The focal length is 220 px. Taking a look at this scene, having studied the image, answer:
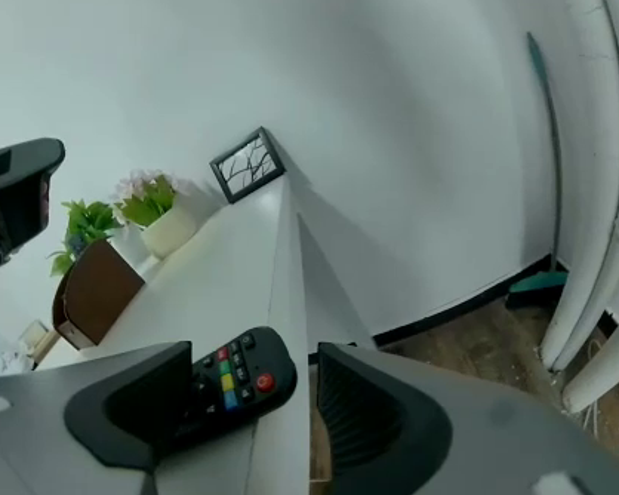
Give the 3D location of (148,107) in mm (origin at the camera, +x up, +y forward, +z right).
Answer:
(333, 377, -362)

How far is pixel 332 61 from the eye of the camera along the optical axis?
37.4cm

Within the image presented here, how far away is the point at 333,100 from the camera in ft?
1.37

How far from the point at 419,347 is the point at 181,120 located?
1.05 m

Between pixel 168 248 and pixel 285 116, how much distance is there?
1.260ft

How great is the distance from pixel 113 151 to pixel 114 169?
51 millimetres

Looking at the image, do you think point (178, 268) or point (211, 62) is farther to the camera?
point (211, 62)

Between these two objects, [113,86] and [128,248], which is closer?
[113,86]

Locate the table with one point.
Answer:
[228, 254]

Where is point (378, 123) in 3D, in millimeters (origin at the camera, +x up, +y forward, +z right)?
(261, 446, 157)

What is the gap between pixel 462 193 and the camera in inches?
20.96

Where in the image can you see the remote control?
(228, 387)

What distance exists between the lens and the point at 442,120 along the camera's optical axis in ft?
1.46

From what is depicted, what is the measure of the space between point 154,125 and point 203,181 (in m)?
0.19

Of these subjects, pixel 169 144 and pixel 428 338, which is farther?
pixel 428 338

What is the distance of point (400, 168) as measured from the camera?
1.633 ft

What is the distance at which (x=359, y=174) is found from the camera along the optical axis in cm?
50.3

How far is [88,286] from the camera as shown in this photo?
0.24 meters

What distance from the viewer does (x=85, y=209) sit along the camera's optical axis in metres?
0.43
